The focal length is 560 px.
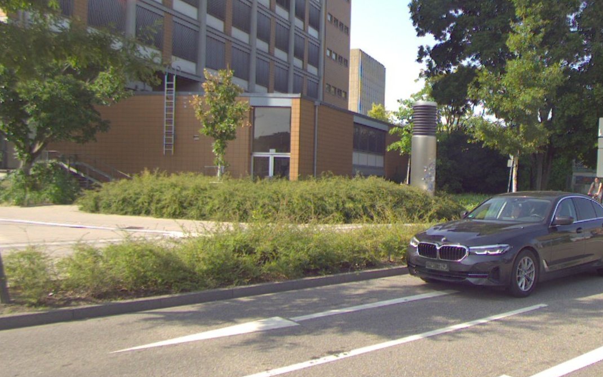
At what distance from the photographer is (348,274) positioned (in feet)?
29.6

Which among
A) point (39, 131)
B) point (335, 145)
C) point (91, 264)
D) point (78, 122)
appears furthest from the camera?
point (335, 145)

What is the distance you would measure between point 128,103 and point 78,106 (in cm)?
489

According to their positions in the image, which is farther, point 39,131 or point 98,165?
point 98,165

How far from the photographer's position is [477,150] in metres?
43.9

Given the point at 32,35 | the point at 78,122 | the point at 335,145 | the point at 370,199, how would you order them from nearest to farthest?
the point at 32,35 < the point at 370,199 < the point at 78,122 < the point at 335,145

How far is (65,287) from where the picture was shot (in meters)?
7.54

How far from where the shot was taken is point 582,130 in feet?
98.2

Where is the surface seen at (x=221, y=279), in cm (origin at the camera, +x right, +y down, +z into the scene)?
(-114, 127, 829)

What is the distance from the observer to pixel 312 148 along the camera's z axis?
27.0 m

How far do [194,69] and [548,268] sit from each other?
34.0 meters

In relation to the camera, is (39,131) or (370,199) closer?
(370,199)

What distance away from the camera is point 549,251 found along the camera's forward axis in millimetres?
7833

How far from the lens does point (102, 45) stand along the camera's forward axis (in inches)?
286

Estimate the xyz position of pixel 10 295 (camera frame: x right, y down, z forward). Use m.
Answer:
(-3.37, 1.20, 6.96)

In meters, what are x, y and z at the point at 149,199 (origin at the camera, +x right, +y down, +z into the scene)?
(-5.06, 0.37, 19.51)

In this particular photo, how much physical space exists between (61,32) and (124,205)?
13754 mm

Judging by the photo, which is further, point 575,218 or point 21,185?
point 21,185

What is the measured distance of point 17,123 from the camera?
25003 millimetres

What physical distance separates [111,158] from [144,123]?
8.23 ft

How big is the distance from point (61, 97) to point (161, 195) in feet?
24.4

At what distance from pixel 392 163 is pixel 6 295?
32.0 meters

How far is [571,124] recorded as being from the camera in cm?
3058
